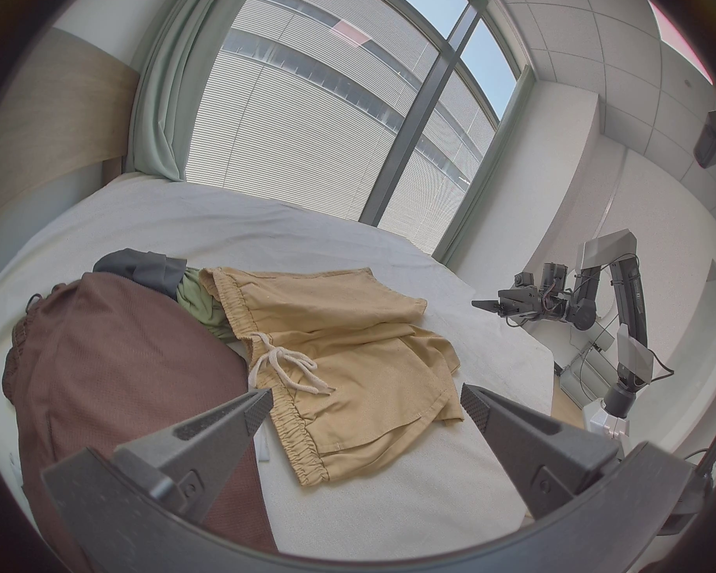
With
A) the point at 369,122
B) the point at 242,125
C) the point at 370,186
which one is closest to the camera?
the point at 242,125

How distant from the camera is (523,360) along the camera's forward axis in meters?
0.581

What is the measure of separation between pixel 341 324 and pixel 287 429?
0.168 metres

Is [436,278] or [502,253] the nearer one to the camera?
[436,278]

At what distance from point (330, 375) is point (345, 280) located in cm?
29.8

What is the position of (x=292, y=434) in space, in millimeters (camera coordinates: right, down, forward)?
(-68, 152, 174)

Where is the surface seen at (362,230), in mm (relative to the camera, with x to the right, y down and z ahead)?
(26, -355, 1247)

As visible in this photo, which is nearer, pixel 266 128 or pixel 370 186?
pixel 266 128

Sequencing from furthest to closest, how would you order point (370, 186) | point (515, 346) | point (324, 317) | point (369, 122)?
point (370, 186) > point (369, 122) > point (515, 346) > point (324, 317)

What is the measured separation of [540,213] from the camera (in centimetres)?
140.0

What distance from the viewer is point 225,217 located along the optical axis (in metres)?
0.552

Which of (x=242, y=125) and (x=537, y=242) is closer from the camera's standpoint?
(x=242, y=125)

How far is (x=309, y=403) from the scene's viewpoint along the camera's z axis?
0.694ft

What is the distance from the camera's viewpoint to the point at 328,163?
1.195m

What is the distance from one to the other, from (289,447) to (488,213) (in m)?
2.311

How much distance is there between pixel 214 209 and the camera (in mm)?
575

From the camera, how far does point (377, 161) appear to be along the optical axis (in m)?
1.352

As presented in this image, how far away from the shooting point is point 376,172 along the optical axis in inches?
55.26

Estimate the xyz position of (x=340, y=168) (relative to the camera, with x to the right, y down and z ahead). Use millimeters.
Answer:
(-119, -801, 1256)

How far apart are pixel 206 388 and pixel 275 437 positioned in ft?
0.285

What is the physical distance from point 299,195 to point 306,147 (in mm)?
303

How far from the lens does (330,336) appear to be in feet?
1.010

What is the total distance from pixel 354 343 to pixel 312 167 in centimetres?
121.9
